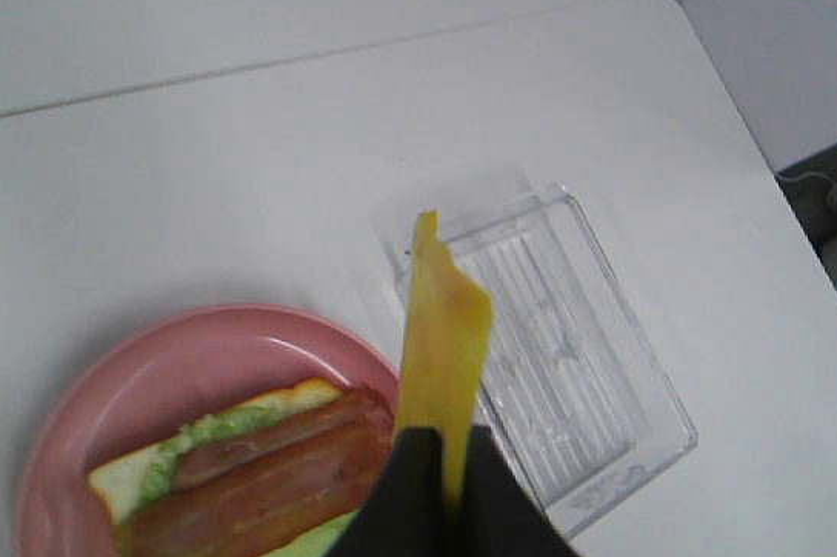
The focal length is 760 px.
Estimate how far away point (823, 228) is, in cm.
182.5
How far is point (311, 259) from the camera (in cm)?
46.2
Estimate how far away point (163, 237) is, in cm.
42.4
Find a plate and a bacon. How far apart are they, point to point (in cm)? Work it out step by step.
Plate: pixel (203, 360), depth ≈ 40.6 cm
Bacon: pixel (197, 534), depth ≈ 35.4 cm
Difference across the image ≈ 7.6 cm
Depth difference = 40.6 - 35.4 = 5.2 cm
Total distance = √(difference across the image² + depth difference²) = √(7.6² + 5.2²) = 9.2 cm
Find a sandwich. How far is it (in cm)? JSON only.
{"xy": [223, 511], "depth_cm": 36.0}
